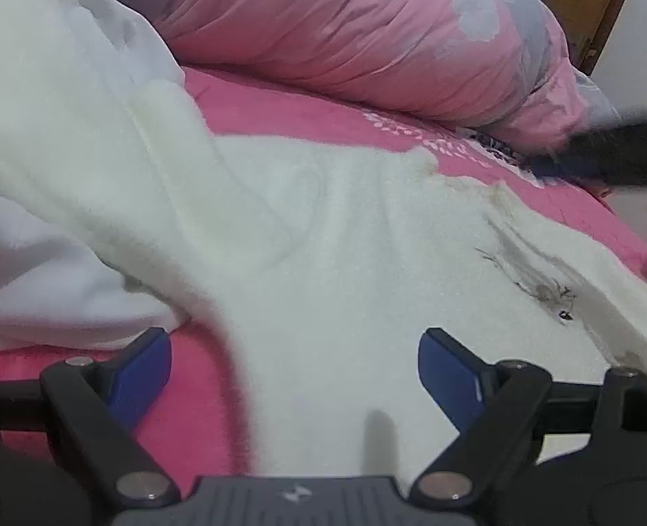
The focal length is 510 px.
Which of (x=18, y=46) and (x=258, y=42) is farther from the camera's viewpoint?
(x=258, y=42)

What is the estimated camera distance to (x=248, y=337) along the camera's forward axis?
0.181m

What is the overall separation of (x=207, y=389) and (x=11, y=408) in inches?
3.56

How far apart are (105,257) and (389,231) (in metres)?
0.193

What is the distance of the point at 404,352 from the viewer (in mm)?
221

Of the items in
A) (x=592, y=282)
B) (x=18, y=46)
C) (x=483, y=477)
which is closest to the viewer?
(x=483, y=477)

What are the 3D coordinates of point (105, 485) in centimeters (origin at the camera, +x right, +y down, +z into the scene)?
(-2.9, 3.1, 6.2)

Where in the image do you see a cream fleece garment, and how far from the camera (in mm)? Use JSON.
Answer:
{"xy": [346, 228], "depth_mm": 301}

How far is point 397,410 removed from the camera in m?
0.188

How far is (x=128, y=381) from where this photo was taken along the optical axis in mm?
109

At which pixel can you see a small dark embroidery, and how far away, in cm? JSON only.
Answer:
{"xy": [555, 293], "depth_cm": 35.8}

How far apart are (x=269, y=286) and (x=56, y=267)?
92 millimetres

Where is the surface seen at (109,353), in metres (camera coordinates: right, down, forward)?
(-0.073, 0.032, 0.164)

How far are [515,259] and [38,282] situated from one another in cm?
33.4

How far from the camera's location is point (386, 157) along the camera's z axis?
1.418 ft

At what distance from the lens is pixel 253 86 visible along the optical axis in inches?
20.09

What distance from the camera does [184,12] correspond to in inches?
17.13

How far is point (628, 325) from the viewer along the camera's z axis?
1.153ft

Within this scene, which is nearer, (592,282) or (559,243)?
(592,282)
